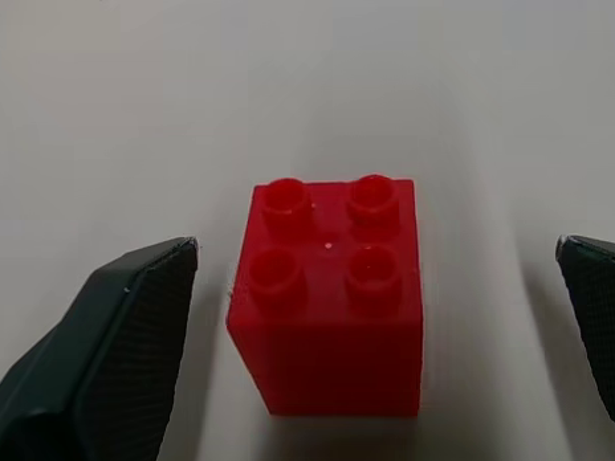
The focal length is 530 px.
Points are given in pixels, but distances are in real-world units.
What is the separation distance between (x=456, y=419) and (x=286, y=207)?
48 millimetres

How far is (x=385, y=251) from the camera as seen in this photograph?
77 millimetres

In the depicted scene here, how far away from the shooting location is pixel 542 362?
98mm

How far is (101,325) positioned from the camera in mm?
66

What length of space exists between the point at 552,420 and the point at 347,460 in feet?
0.12

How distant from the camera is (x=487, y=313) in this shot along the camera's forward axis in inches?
4.16

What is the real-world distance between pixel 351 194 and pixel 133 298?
3.6 centimetres

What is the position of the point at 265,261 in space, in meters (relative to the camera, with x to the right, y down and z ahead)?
(-0.006, 0.005, 0.080)

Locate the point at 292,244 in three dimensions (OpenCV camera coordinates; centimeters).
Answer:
(-0.2, 0.2, 8.5)

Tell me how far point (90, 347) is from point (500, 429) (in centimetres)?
6.9

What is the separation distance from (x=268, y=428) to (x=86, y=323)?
0.04 m

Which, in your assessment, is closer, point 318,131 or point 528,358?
point 528,358

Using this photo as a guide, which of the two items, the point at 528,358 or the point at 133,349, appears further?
the point at 528,358

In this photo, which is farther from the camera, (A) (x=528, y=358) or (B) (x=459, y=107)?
(B) (x=459, y=107)

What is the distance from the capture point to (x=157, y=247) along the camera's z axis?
0.09 meters

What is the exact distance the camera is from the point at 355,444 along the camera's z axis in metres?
0.09

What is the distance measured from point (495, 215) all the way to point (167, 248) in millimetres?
77

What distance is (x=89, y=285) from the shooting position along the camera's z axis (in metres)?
0.07

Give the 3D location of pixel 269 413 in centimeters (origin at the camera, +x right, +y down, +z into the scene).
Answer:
(-0.7, 3.4, 9.9)

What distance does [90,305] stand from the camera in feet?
0.23

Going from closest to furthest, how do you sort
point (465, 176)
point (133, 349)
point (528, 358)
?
point (133, 349), point (528, 358), point (465, 176)

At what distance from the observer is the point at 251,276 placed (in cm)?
7.9

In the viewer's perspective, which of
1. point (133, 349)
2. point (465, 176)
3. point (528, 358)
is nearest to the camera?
point (133, 349)
